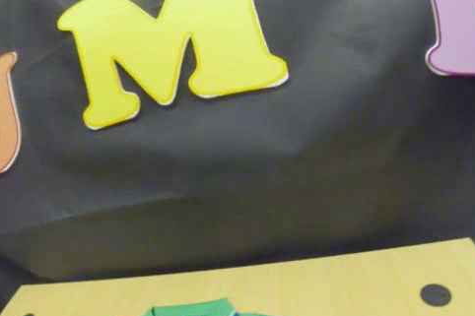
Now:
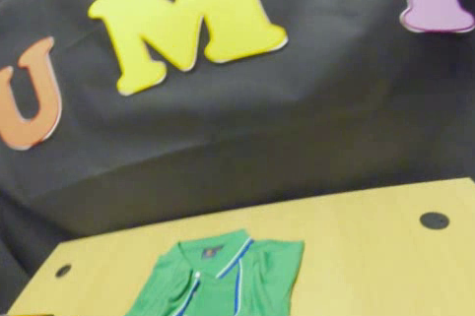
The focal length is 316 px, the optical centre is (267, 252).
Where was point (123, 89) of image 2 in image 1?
[90, 121]
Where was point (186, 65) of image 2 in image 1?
[165, 98]
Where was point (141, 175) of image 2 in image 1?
[108, 224]
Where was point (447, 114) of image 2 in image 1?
[456, 170]
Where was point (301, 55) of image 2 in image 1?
[302, 95]
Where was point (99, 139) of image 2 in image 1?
[62, 178]
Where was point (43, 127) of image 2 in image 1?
[2, 158]
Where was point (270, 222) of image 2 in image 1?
[255, 286]
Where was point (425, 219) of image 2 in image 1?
[425, 289]
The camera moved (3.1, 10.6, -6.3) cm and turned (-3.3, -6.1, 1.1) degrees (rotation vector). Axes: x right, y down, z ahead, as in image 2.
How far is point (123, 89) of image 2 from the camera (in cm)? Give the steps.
In image 1: (90, 121)
Lens distortion: too large to triangulate
Estimated depth: about 52.6 cm
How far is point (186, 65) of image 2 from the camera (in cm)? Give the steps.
In image 1: (165, 98)
Lens distortion: too large to triangulate
Estimated depth: about 49.0 cm
